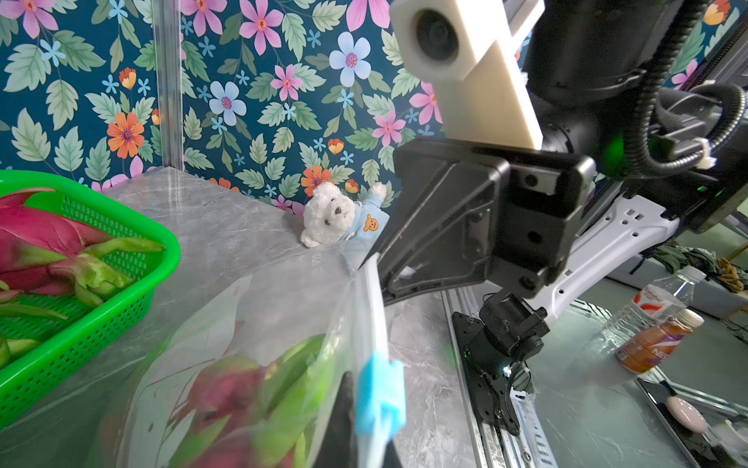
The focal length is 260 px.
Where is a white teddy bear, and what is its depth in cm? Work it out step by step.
Position in the image: (339, 218)
Endpoints: (303, 216), (382, 210)
Span in the image = sqrt((382 - 303)^2 + (216 - 210)^2) = 79 px
True span ≈ 17.8 cm
Depth = focal length * true span / span in the image = 260 * 17.8 / 79 = 58.6 cm
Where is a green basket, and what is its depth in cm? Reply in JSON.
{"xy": [76, 340], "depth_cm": 22.4}
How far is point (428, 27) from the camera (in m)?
0.10
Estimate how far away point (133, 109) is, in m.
0.54
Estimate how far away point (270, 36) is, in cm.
54.2
